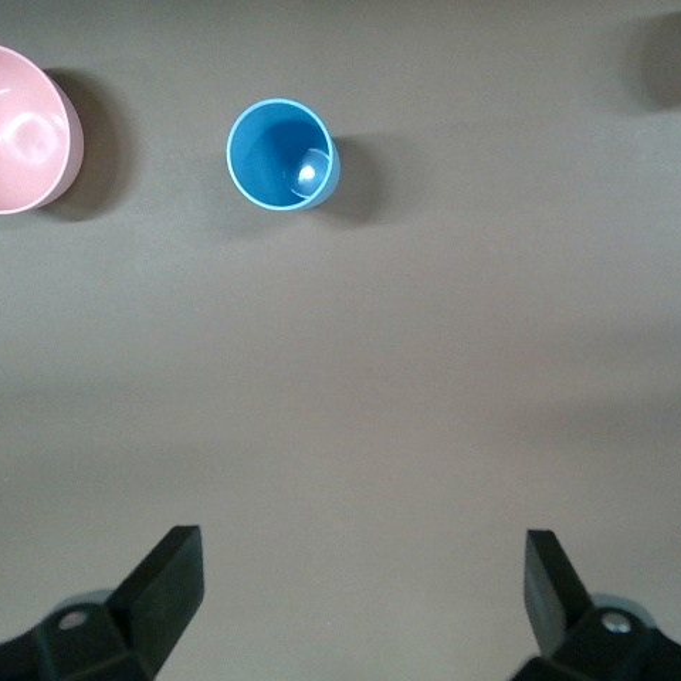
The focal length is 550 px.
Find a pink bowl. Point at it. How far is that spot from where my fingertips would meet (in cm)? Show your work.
Where the fingertips would meet: pixel (369, 542), depth: about 16.4 cm
Pink bowl: pixel (4, 129), depth: about 49.3 cm
Forward = object depth - fingertip depth = 49.3 - 16.4 = 32.9 cm
Right of the fingertips: about -35.2 cm
Down from the fingertips: about -25.3 cm
Straight-line distance = sqrt(forward^2 + right^2 + down^2) = sqrt(32.9^2 + (-35.2)^2 + (-25.3)^2) = 54.4 cm
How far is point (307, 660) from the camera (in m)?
0.606
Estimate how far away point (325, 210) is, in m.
0.508
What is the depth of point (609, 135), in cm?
48.5
